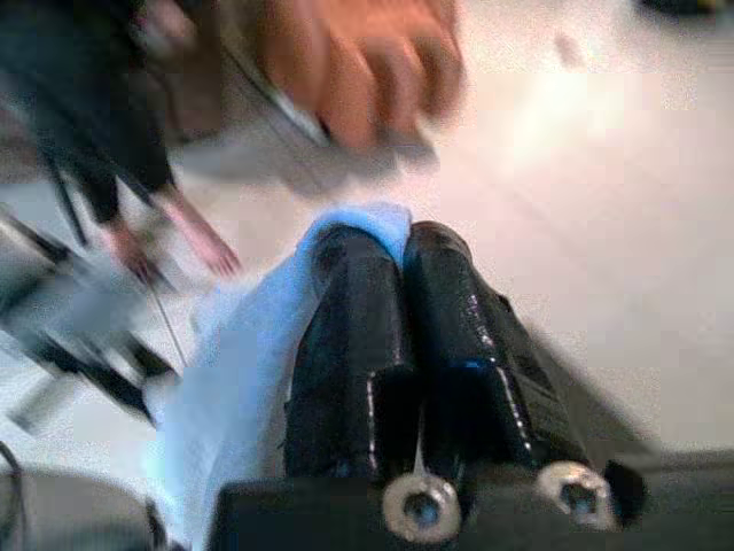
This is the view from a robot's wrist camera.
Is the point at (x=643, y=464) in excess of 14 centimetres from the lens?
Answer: no
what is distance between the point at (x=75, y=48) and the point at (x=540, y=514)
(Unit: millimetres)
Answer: Around 1054 millimetres.
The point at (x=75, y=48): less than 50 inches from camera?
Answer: yes
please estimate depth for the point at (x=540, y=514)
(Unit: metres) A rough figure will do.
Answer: It's 0.06 metres away.
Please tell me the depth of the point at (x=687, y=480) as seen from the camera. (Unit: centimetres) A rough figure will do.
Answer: I'd estimate 6 centimetres.
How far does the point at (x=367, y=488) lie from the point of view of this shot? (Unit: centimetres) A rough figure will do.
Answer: I'd say 6 centimetres.
